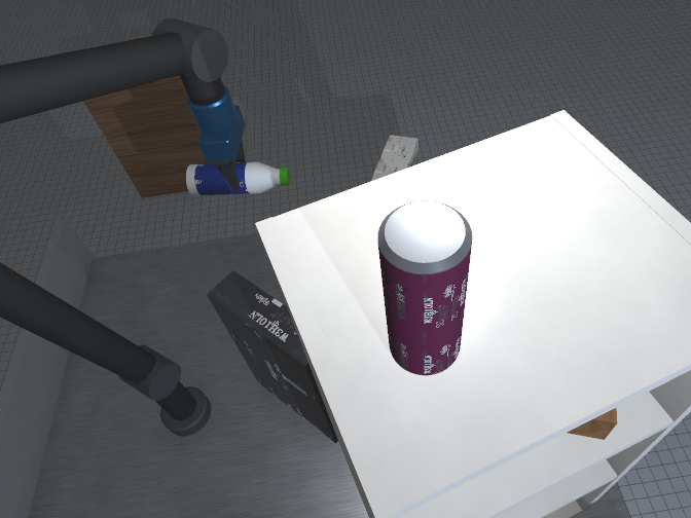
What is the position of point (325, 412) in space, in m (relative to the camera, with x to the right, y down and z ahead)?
(-0.032, 0.251, 0.869)

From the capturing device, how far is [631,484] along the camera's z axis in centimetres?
156.4

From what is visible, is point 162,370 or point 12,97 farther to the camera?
point 162,370

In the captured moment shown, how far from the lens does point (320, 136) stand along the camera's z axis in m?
2.721

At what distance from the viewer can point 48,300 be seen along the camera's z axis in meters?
0.665

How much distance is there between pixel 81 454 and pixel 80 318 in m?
0.455

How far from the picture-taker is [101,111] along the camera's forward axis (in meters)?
2.193

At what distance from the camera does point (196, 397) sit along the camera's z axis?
3.400 feet

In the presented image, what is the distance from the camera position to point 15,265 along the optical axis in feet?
7.918

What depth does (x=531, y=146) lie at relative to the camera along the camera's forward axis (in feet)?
1.696

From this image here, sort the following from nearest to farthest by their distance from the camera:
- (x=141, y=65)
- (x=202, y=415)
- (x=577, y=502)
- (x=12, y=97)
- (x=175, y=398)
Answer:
(x=12, y=97), (x=141, y=65), (x=577, y=502), (x=175, y=398), (x=202, y=415)

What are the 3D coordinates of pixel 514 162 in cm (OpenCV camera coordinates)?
(16.4, -9.3, 50.6)

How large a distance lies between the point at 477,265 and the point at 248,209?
6.926 ft

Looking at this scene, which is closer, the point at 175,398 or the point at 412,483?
the point at 412,483

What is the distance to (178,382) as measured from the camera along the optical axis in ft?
3.136

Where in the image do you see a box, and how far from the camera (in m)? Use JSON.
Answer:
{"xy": [270, 347], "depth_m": 0.788}

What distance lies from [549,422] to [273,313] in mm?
501

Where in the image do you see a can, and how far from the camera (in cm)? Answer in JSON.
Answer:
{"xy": [425, 284], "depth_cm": 28.9}

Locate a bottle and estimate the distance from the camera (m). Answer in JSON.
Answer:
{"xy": [246, 178], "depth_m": 0.888}

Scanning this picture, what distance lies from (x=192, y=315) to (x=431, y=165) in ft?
2.723
